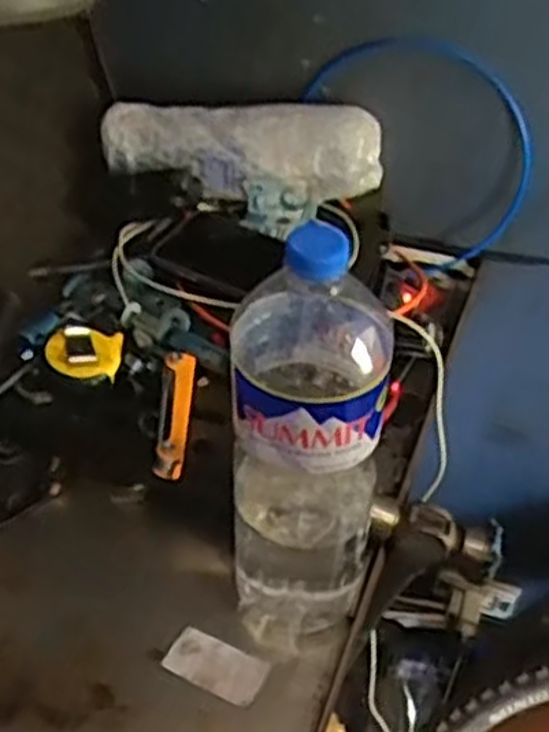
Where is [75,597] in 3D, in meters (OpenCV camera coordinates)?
(-0.144, 0.168, 0.669)

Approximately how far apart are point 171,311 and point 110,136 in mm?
182

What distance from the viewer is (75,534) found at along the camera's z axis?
2.325ft

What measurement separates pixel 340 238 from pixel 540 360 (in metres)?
0.60

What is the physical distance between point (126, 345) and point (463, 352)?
0.41 metres

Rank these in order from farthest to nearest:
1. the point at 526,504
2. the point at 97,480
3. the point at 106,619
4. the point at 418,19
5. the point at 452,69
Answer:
the point at 526,504 > the point at 418,19 > the point at 452,69 > the point at 97,480 > the point at 106,619

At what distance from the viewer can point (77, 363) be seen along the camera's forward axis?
0.72 metres

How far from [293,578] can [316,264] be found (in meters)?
0.25

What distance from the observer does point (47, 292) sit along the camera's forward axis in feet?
2.69

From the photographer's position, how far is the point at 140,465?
2.364ft

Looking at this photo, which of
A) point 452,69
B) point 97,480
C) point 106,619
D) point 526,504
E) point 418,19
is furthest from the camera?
point 526,504

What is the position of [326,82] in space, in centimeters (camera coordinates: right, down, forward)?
(4.9, -26.5, 89.2)

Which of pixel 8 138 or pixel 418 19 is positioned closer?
pixel 8 138

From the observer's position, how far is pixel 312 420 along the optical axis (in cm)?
48.5

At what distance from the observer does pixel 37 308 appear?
812mm

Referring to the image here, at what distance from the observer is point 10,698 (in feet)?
1.99

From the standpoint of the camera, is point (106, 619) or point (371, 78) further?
point (371, 78)

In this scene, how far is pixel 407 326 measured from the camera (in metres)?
0.79

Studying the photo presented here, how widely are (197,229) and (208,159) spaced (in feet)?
0.32

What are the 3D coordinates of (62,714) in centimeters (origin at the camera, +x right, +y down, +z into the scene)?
(-13.9, 22.9, 60.1)

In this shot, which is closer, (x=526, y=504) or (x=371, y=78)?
(x=371, y=78)

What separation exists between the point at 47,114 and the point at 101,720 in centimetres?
51.0

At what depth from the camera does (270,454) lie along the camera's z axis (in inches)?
20.10
